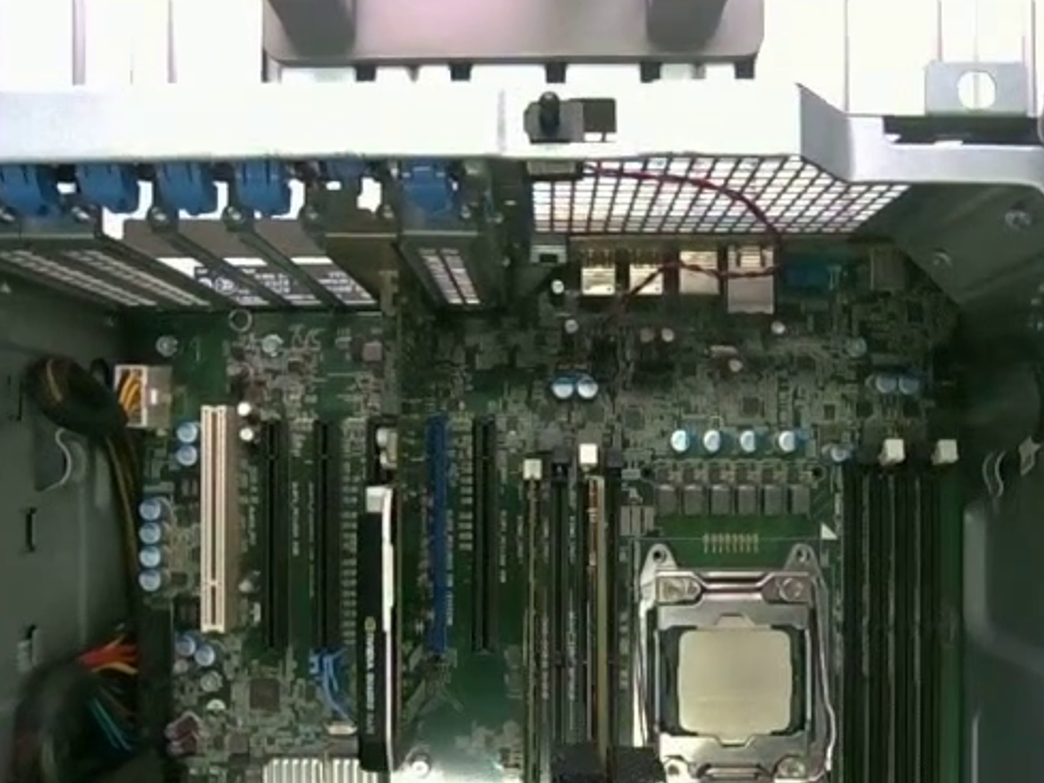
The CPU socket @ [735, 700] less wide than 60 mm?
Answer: no
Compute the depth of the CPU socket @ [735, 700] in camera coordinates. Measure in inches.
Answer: 12.7
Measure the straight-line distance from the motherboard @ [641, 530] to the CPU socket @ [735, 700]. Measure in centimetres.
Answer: 7.4
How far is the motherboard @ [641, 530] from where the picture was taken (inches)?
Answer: 13.0
